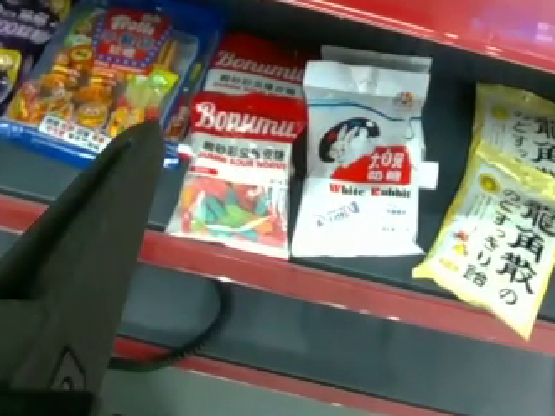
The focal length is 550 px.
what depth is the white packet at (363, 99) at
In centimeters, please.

Close to 62.5 cm.

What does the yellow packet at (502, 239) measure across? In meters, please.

I'd estimate 0.127 m.

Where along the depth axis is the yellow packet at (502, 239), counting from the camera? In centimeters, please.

Depth: 60.5 cm.

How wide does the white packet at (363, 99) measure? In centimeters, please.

I'd put it at 12.3 cm.

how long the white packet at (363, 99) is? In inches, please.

Roughly 8.6 in at its longest.

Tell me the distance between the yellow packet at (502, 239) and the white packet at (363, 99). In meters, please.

They're about 0.218 m apart.

